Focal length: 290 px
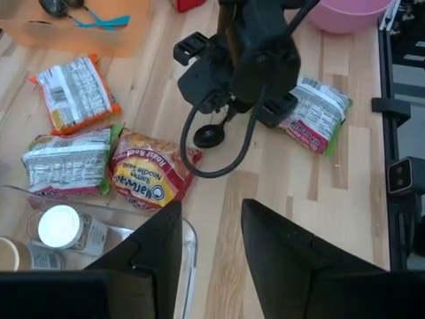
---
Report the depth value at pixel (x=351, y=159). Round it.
46 cm

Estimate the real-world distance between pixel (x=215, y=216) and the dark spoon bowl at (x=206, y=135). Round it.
12 cm

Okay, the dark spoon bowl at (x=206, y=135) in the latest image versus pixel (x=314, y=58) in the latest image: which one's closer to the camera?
the dark spoon bowl at (x=206, y=135) in the latest image

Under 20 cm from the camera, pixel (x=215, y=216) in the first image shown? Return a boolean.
false

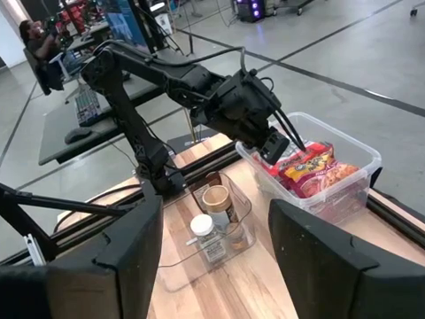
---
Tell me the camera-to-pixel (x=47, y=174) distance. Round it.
293 cm

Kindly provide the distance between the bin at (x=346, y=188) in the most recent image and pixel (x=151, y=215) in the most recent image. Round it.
52 cm

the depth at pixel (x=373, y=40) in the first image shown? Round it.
56 cm

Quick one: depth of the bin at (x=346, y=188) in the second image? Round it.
54 cm

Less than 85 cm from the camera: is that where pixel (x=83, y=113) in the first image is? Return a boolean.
true

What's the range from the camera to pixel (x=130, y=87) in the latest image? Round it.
122 cm

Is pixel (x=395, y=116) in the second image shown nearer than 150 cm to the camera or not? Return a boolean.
false

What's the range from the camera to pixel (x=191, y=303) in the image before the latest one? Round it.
37 cm

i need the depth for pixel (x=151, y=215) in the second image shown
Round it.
9 cm

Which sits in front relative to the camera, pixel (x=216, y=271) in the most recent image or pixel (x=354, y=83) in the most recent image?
pixel (x=216, y=271) in the most recent image

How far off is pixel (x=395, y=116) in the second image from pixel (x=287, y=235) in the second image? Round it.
249 cm

